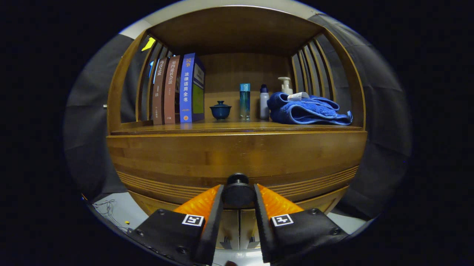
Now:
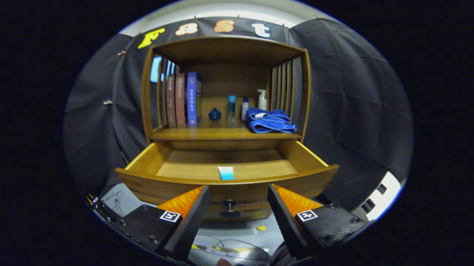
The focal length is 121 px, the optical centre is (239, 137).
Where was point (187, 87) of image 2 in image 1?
[181, 70]
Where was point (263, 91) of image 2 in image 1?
[286, 79]
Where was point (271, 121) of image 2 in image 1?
[315, 104]
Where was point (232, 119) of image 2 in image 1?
[247, 116]
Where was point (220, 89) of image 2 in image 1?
[229, 81]
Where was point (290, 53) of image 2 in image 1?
[310, 30]
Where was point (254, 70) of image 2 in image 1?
[270, 59]
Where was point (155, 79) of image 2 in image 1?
hidden
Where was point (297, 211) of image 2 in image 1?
on the gripper
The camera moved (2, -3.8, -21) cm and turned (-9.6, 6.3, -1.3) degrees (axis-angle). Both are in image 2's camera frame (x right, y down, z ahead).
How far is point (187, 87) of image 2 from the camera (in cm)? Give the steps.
Match in image 1: (181, 70)
Lens distortion: too large to triangulate
Depth: about 42.5 cm
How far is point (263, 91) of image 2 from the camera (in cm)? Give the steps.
Match in image 1: (286, 79)
Lens distortion: too large to triangulate
Depth: about 54.5 cm
